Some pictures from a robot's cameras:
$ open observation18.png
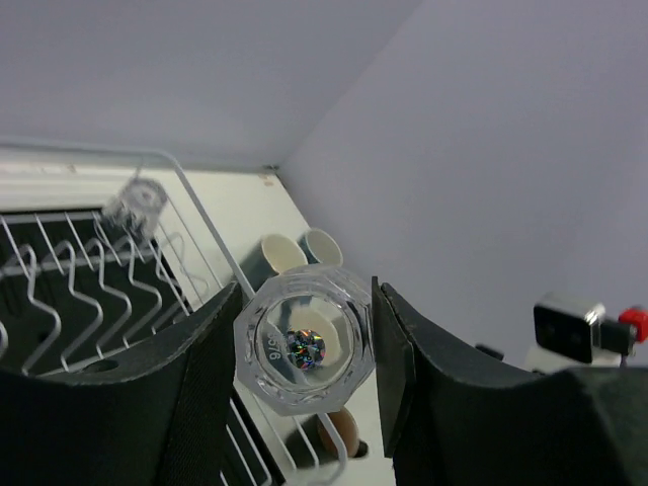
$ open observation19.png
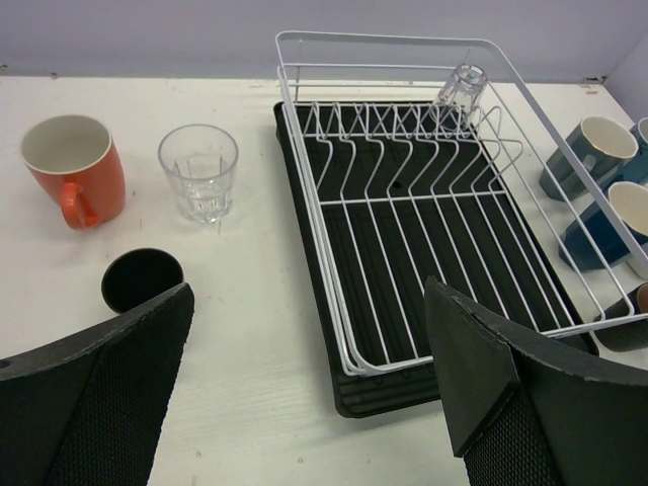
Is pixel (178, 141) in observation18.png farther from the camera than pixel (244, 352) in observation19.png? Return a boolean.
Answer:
true
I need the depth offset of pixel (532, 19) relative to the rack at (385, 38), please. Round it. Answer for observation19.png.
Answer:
~0.20m
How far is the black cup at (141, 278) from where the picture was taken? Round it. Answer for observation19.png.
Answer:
~0.37m
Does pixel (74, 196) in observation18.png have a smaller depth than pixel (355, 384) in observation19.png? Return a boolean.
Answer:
false
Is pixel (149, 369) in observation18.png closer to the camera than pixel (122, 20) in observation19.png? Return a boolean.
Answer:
true
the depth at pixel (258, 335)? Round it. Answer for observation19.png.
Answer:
~0.42m
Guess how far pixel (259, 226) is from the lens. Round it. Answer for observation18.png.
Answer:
~0.77m
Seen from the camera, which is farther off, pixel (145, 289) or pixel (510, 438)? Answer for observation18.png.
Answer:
pixel (145, 289)
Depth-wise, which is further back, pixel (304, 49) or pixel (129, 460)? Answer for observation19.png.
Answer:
pixel (304, 49)
